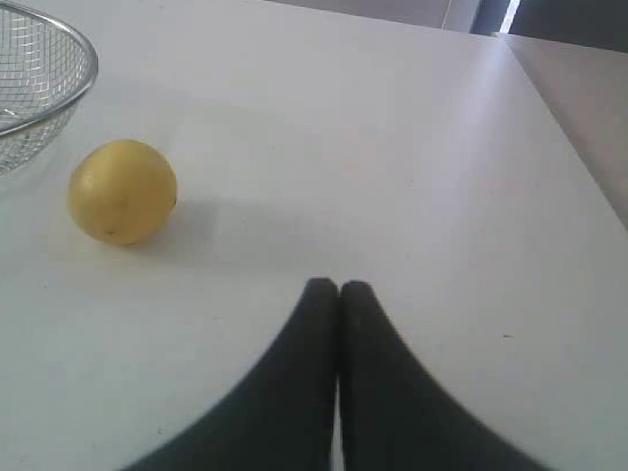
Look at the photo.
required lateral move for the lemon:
left
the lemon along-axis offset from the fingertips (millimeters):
189
